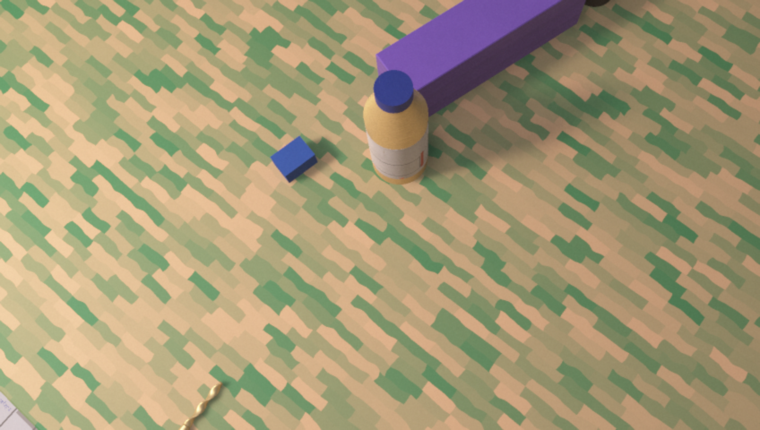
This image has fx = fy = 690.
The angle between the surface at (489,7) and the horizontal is 0°.
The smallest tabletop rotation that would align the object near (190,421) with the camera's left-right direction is 52°.
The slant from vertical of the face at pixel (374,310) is 90°.
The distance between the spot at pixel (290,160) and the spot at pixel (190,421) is 24.5 cm.
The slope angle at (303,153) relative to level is 0°.
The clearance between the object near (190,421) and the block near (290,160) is 19.0 cm.
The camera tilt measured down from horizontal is 73°.
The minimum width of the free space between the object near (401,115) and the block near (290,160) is 5.2 cm.
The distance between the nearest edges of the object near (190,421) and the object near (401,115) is 23.3 cm.
